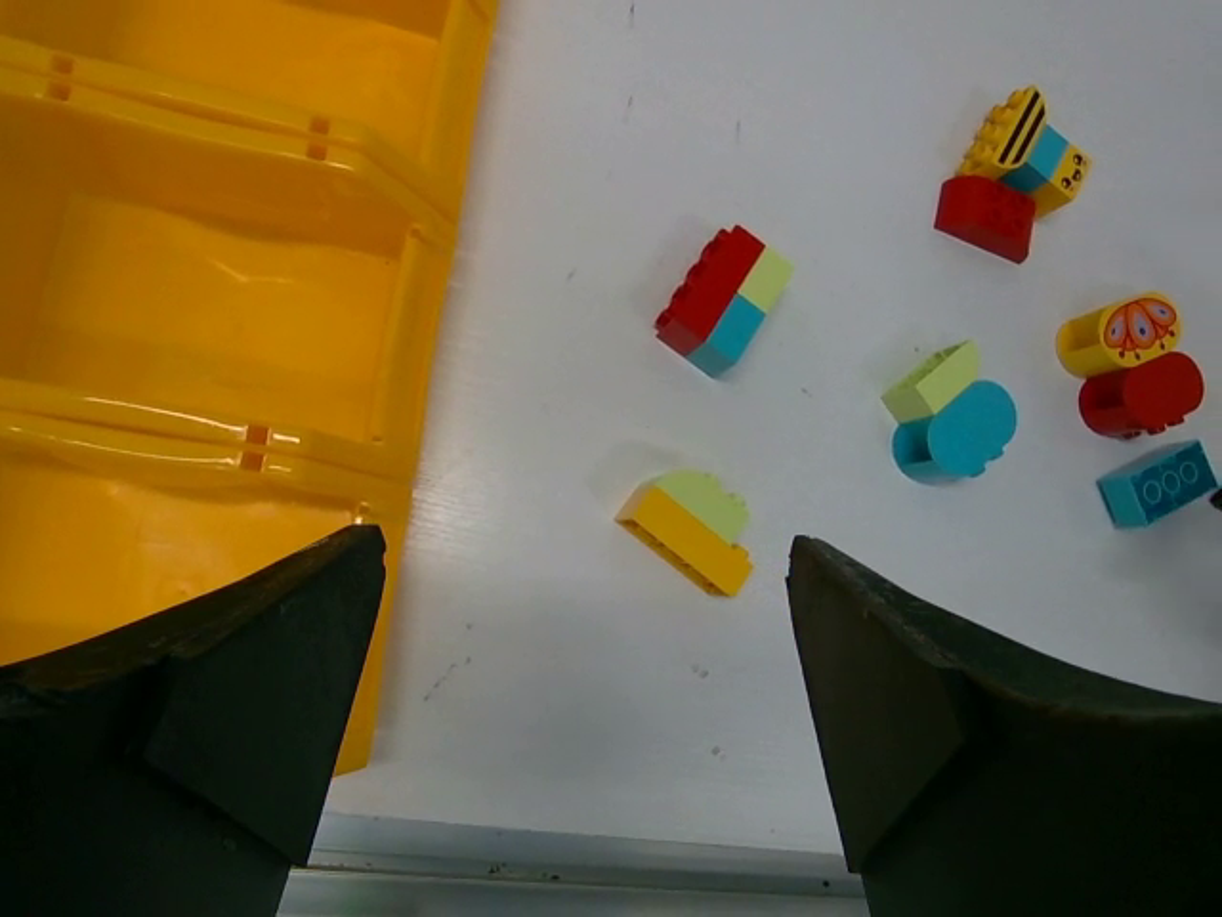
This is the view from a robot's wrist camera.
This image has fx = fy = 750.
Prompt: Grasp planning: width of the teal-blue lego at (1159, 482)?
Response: 0.036 m

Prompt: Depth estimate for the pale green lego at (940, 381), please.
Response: 0.400 m

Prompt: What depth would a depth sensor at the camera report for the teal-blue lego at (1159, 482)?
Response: 0.442 m

